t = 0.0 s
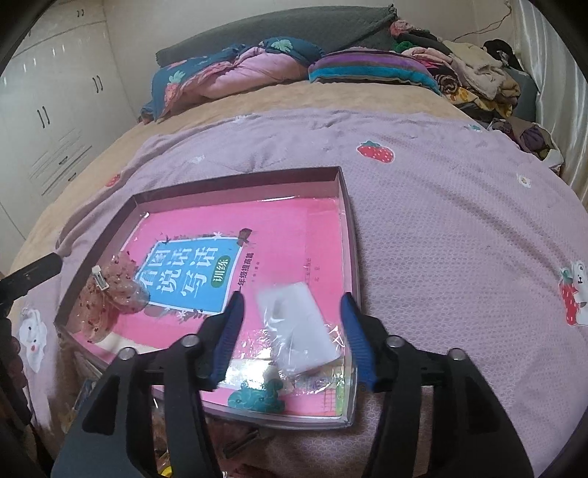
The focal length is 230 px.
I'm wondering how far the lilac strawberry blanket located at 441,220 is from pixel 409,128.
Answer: About 0.274 m.
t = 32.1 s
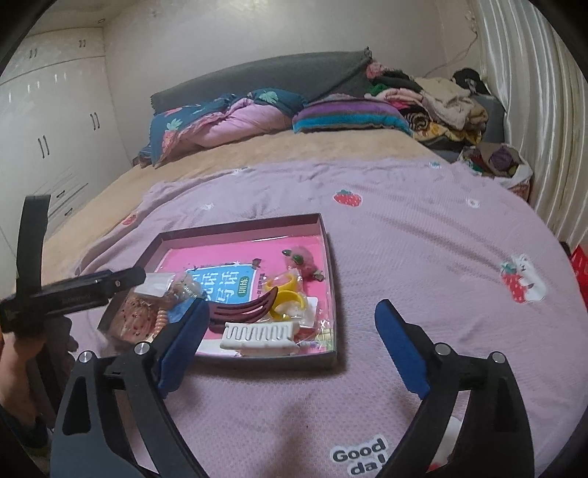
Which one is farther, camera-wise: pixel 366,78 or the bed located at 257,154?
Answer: The farther one is pixel 366,78.
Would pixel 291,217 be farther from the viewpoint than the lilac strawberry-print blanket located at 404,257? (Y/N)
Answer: Y
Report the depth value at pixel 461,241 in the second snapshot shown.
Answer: Pixel 461,241 in the second snapshot shown sits about 0.278 m away.
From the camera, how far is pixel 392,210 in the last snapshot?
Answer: Roughly 0.376 m.
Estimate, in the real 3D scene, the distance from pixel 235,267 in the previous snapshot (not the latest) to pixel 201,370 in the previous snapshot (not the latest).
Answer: About 0.138 m apart.
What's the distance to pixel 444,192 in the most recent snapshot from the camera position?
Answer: Roughly 0.407 m from the viewpoint.
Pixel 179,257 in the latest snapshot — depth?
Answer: It's 0.368 m away.
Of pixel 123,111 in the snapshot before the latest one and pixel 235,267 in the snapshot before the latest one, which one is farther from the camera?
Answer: Pixel 123,111 in the snapshot before the latest one is further away.
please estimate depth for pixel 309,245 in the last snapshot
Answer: 0.345 m, roughly.
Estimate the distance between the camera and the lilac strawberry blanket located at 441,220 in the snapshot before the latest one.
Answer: It's roughly 0.194 m from the lens.
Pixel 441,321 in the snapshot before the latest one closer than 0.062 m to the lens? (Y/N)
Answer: N
